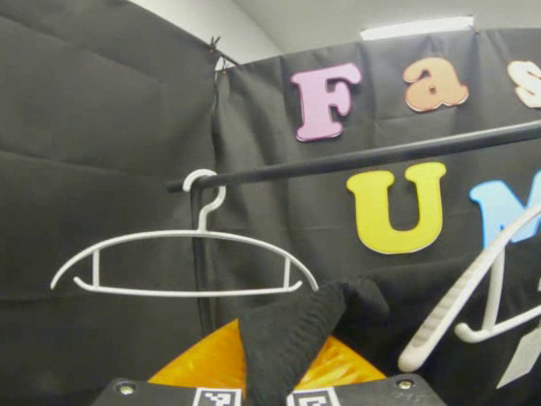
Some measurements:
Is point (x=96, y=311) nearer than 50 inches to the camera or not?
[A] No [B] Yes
B
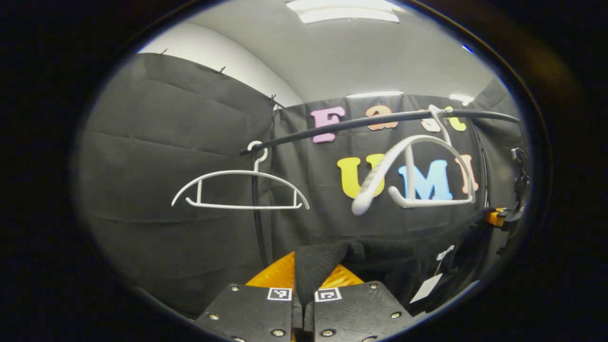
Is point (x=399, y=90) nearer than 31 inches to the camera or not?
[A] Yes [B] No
B
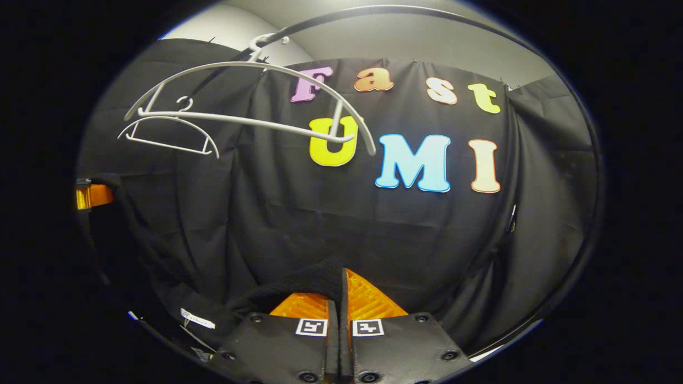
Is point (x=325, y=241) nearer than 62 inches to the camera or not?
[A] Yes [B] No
A
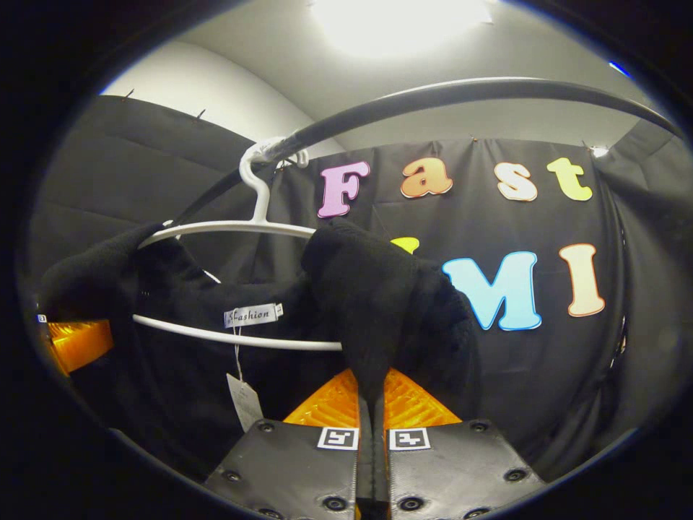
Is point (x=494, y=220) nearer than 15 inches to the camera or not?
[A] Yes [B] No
B
